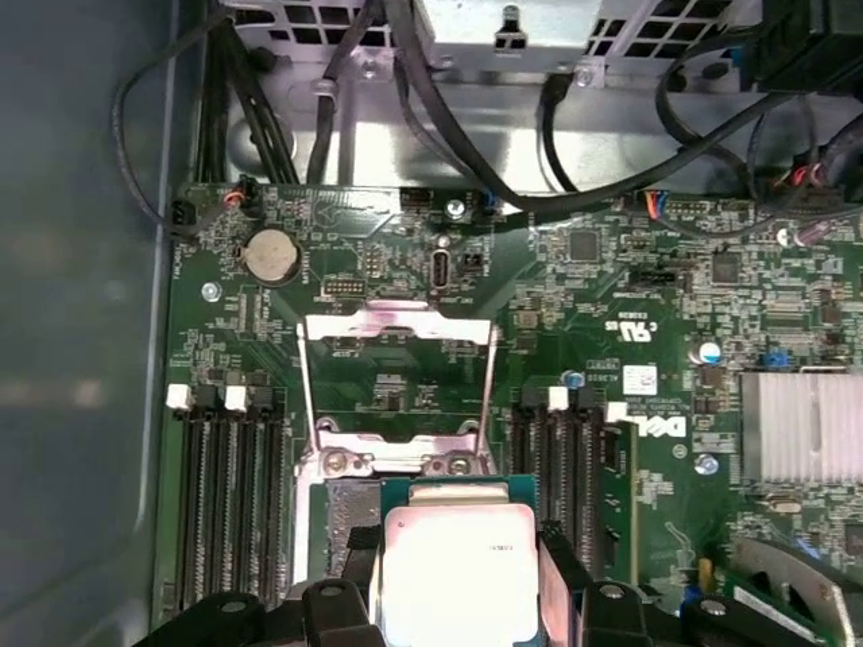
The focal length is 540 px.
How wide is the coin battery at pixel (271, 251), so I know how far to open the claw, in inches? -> about 0.9 in
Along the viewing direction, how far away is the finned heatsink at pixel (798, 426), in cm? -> about 20.1 cm
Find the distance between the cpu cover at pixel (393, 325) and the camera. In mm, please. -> about 208 mm
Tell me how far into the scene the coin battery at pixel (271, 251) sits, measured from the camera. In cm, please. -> about 20.5 cm
